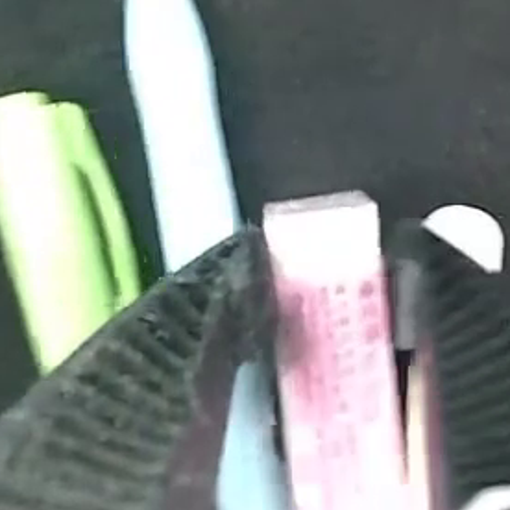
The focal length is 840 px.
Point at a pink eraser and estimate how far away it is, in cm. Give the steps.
Location: (331, 398)
Endpoints: (281, 403), (395, 393)
Size in the image = √((395 - 281)² + (403 - 393)²) = 114 px
Real size ≈ 1.7 cm
Distance from the camera = focal length · real size / size in the image = 840 · 1.7 / 114 = 12.5 cm
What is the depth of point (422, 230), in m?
0.127
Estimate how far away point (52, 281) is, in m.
0.126
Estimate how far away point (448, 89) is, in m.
0.130
